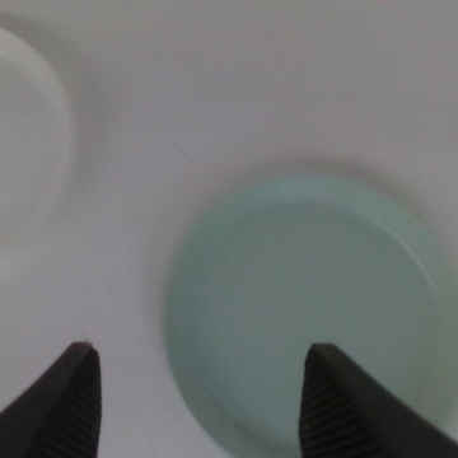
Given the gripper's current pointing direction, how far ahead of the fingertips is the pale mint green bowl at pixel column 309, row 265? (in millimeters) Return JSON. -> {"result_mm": 244}
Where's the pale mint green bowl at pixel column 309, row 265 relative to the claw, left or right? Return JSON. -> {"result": "right"}
